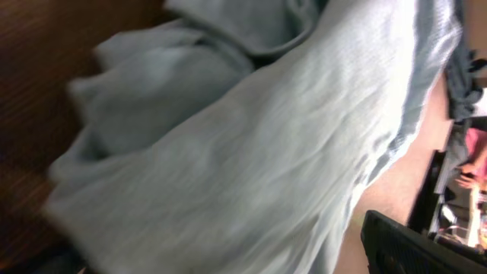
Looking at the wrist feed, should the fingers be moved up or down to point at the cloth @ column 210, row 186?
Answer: up
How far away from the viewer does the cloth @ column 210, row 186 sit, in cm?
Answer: 6.0cm
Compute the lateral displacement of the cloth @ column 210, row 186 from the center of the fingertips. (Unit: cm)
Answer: left: 0.7cm
